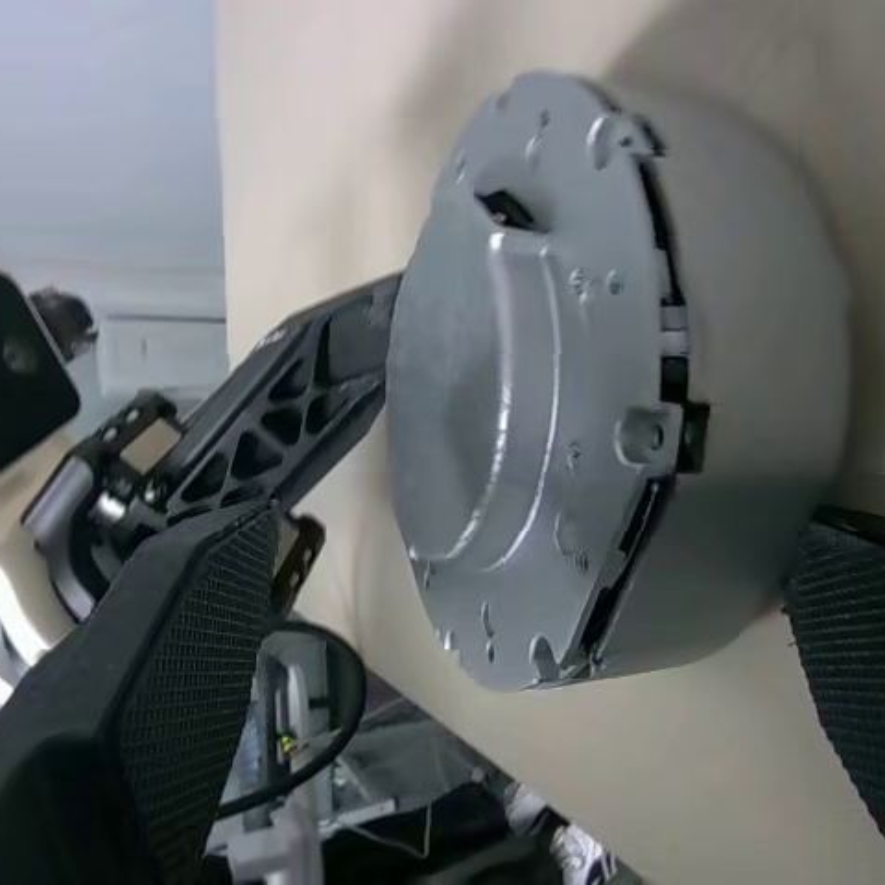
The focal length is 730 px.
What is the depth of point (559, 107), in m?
0.086
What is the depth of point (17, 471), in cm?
16.0
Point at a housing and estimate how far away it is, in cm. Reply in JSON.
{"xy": [742, 367], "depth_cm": 7.5}
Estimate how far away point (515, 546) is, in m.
0.092
